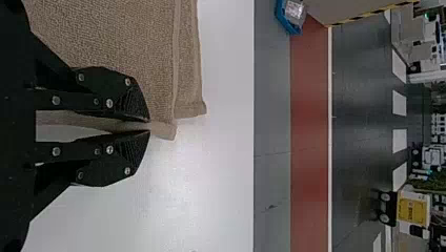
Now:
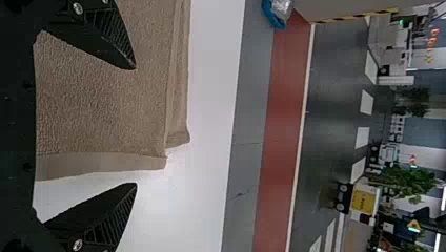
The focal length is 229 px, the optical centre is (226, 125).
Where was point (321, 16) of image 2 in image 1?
[337, 18]
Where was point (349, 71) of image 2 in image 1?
[375, 72]
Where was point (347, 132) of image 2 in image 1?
[382, 136]
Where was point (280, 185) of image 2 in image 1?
[314, 196]
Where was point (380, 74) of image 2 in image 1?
[410, 71]
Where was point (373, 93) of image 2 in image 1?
[406, 93]
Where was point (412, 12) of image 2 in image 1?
[437, 3]
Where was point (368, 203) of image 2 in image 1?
[418, 212]
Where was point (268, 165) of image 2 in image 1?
[299, 175]
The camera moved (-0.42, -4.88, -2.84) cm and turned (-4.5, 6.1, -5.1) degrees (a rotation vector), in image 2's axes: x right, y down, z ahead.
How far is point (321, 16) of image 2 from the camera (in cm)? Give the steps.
Match in image 1: (337, 18)
Lens distortion: small
With the camera's turn undone = (337, 18) rotated by (4.5, -6.1, 5.1) degrees = (321, 10)
Shift in y = 10 - 16 = -6 px, too small to triangulate
Depth ~ 231.8 cm
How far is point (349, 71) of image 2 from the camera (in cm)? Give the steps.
Match in image 1: (375, 72)
Lens distortion: small
With the camera's turn undone = (375, 72) rotated by (4.5, -6.1, 5.1) degrees = (349, 69)
Shift in y = 69 - 71 = -2 px, too small to triangulate
Depth ~ 433.3 cm
